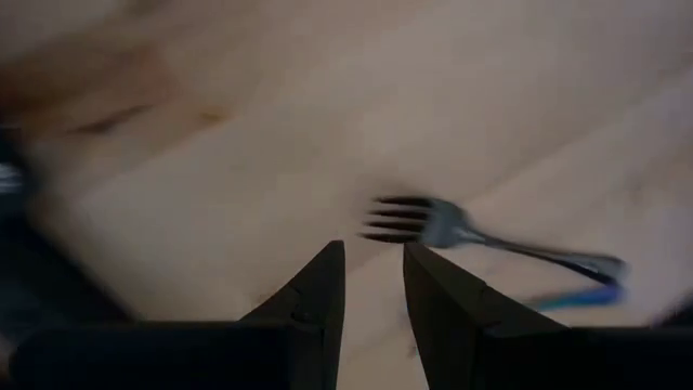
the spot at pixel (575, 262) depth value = 23.0 centimeters
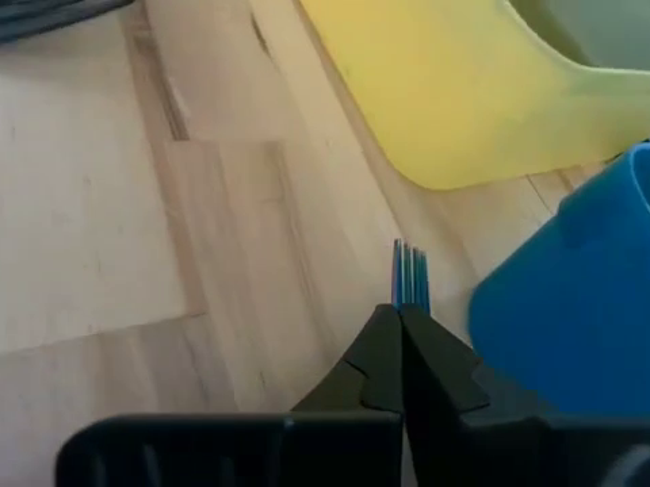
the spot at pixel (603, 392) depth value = 9.5 centimeters
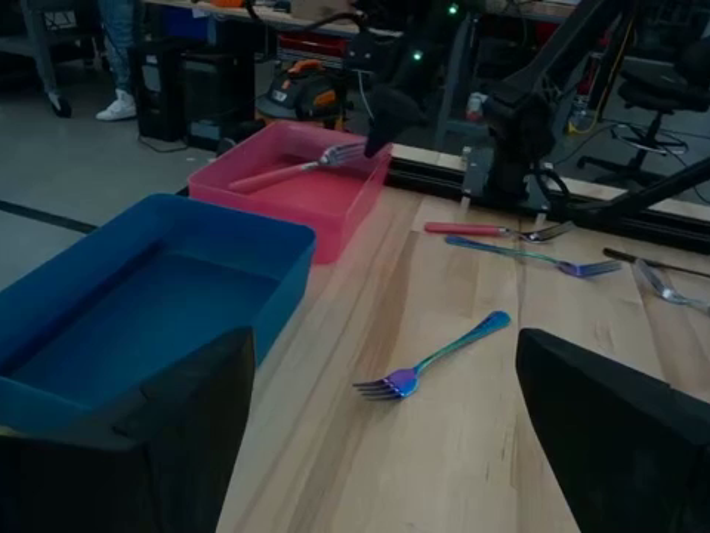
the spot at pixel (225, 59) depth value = 270.4 centimeters
